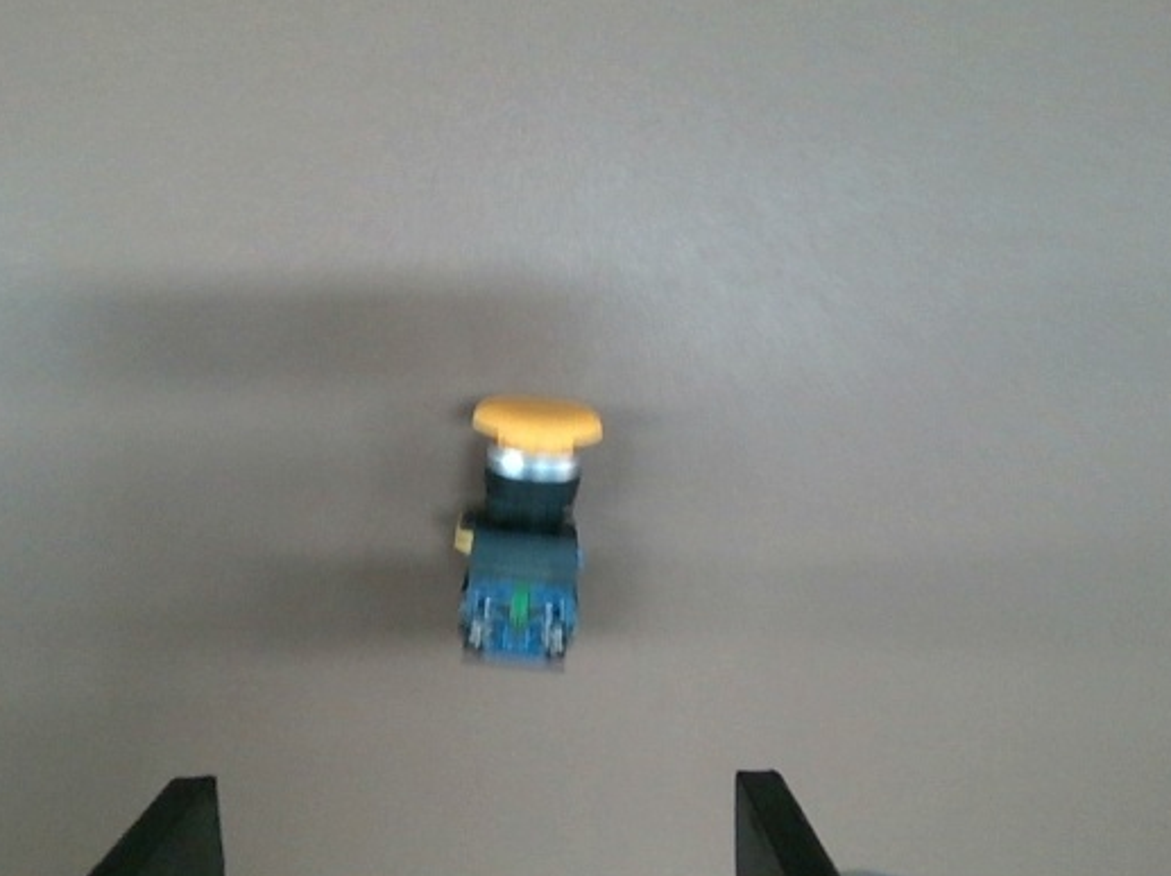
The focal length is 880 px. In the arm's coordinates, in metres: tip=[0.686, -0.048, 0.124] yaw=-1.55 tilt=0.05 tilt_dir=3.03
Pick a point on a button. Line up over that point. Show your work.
Button: pixel (524, 528)
Where the gripper would land: (499, 605)
Gap right in the picture ~ 0.007 m
Gap up in the picture ~ 0.023 m
Picture right, in the arm's axes = (cos(yaw), sin(yaw)) = (cos(-1.55), sin(-1.55)) = (0.021, -1.000)
Picture up, in the arm's axes = (-sin(yaw), cos(yaw)) = (1.000, 0.021)
Move = gap right * picture right + gap up * picture up = 0.007 * (0.021, -1.000) + 0.023 * (1.000, 0.021) = (0.023, -0.007) m
Goal = tip + move = (0.686, -0.048) + (0.023, -0.007) = (0.709, -0.055) m
Length of the move = sqrt(0.023**2 + (-0.007)**2) = 0.024 m
Lined up before moving (within 0.02 m)? 0.024 >= 0.02, so no
